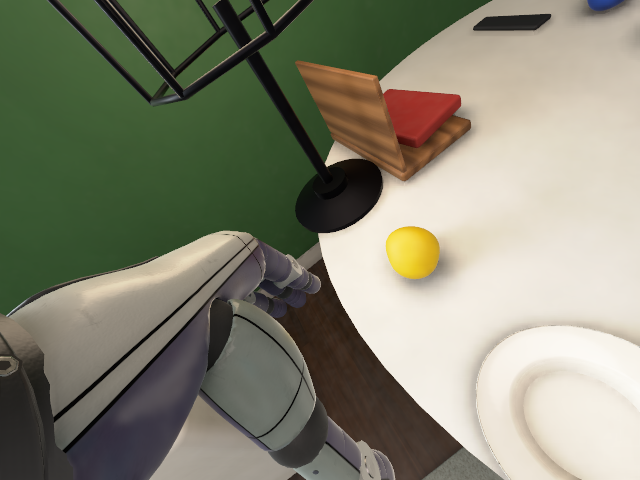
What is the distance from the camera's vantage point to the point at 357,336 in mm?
1174

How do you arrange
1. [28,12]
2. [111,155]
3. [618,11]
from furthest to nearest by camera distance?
[111,155] → [28,12] → [618,11]

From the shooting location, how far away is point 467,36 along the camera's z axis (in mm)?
764

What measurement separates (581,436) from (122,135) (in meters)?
1.162

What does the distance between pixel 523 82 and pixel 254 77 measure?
30.03 inches

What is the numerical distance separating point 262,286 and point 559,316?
35.7 centimetres

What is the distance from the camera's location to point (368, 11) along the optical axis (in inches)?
37.40

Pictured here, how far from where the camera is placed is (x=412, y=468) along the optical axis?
0.852 metres

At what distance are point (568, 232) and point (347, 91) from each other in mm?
412

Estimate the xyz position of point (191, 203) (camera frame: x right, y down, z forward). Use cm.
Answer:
(-49.9, -14.2, 105.1)

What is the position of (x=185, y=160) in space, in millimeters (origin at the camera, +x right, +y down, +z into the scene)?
(-476, -281, 958)

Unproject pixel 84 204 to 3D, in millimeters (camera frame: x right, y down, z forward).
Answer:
(-782, -118, 899)

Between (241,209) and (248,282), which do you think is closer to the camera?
(248,282)

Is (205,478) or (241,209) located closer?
(205,478)

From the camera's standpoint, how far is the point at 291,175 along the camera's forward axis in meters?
1.173

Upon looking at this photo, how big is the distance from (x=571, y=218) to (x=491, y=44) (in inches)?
22.46

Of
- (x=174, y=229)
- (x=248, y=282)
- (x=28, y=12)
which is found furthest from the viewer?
(x=174, y=229)

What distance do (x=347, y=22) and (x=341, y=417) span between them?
143.0cm

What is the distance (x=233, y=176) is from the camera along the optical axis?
1.065m

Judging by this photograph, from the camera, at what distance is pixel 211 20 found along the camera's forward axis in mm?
488

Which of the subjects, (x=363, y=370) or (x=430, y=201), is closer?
(x=430, y=201)

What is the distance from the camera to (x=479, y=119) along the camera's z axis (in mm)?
562

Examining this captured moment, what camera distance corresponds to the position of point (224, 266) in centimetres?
9.3
